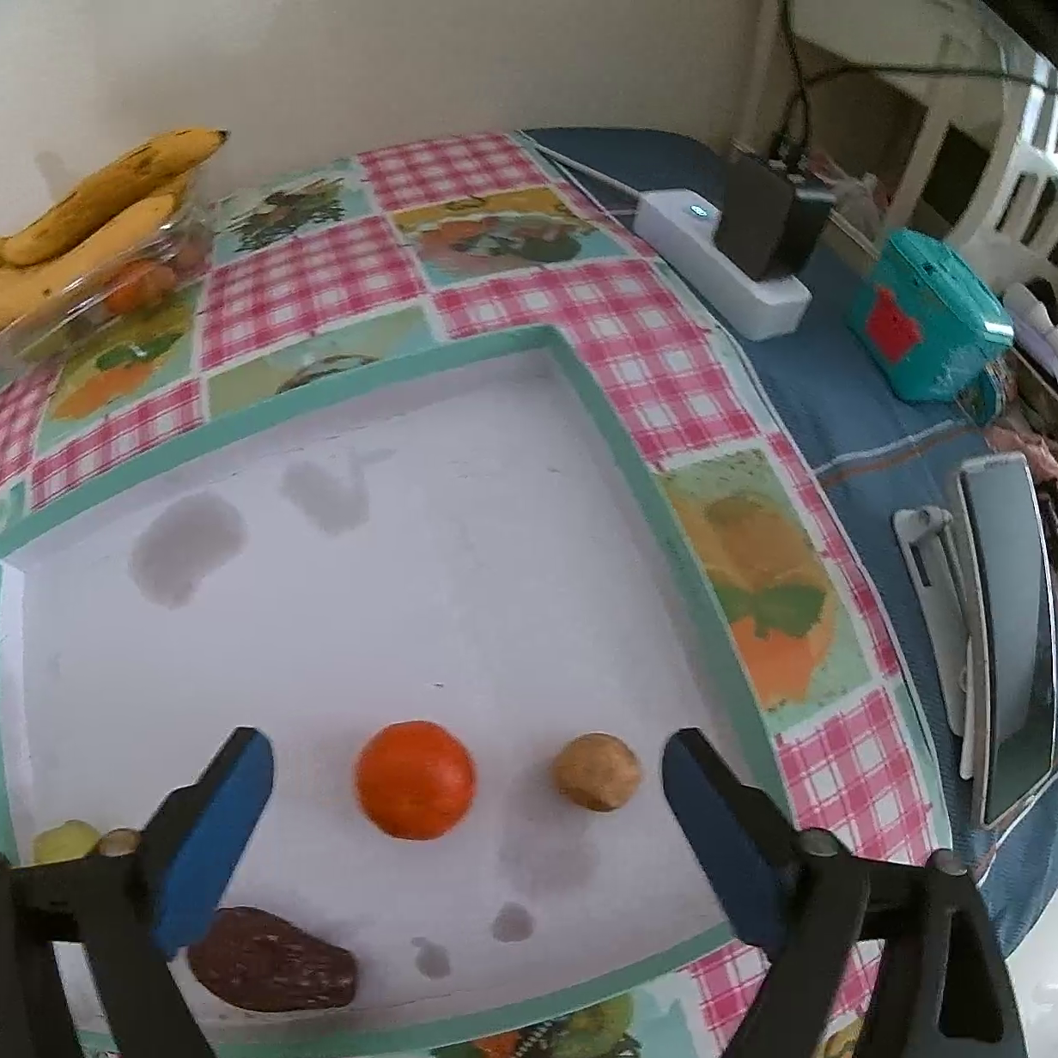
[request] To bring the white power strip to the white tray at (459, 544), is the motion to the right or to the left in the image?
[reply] left
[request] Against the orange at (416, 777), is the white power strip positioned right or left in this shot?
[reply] right
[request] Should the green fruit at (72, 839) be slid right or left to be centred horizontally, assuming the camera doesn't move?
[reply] right
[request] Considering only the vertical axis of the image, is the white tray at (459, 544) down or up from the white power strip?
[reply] down
